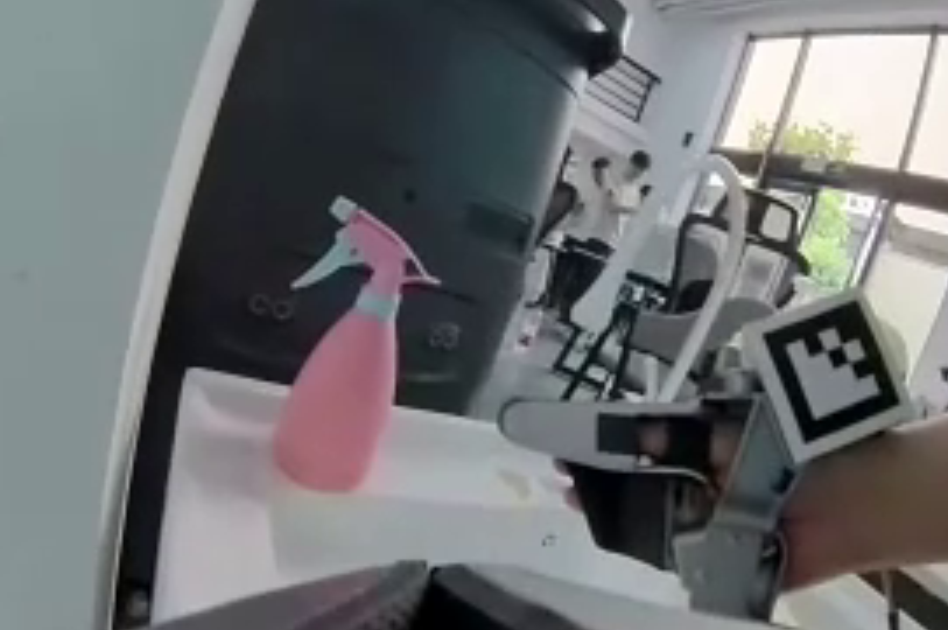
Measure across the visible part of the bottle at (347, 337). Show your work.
True size ≈ 20.4 cm
Edge pixels: (298, 485), (385, 226)
Size in pixels = √((385 − 298)² + (485 − 226)²) = 273 px
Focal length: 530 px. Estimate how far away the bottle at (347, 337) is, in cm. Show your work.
Distance from the camera = focal length × true size ÷ size in pixels = 530 × 20.4 ÷ 273 = 39.6 cm
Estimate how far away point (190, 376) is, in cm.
42.4
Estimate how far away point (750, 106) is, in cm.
543.0
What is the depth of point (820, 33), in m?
4.662
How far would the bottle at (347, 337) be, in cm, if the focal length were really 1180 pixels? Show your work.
Distance from the camera = focal length × true size ÷ size in pixels = 1180 × 20.4 ÷ 273 = 88.2 cm
